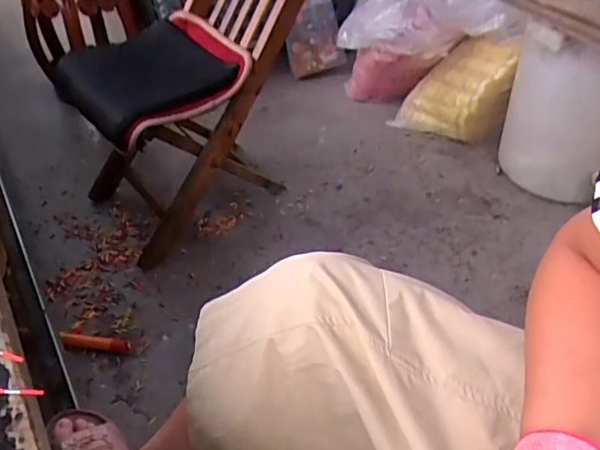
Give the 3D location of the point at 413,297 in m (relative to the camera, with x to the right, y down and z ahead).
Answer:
(0.105, 0.068, 0.503)

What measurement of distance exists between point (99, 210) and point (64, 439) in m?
0.736

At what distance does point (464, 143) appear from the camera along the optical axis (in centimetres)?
148.2

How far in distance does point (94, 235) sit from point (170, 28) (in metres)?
0.524

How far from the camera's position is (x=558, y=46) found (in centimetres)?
107.9

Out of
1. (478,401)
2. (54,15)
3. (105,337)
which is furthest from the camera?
(54,15)

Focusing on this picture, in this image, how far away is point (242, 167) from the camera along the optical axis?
126.8 cm

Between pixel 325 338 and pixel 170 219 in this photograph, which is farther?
pixel 170 219

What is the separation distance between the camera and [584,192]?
1295 millimetres

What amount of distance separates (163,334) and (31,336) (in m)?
0.243

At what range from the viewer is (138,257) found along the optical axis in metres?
1.214

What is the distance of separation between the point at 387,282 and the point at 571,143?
916 mm

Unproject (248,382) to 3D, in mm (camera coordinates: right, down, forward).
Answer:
(-52, 157, 541)

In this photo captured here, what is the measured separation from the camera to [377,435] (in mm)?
474

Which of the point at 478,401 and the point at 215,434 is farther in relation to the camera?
the point at 215,434

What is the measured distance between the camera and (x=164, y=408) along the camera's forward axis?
3.229 ft

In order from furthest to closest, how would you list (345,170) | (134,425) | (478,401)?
(345,170) → (134,425) → (478,401)

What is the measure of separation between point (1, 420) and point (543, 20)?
3.598 ft

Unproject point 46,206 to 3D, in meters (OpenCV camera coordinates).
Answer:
(-0.635, -0.046, 1.363)

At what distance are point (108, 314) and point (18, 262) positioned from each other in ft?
0.669

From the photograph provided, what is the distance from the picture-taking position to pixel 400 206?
1331 millimetres

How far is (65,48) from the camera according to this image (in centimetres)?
170.7

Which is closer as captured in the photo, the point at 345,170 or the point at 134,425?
the point at 134,425
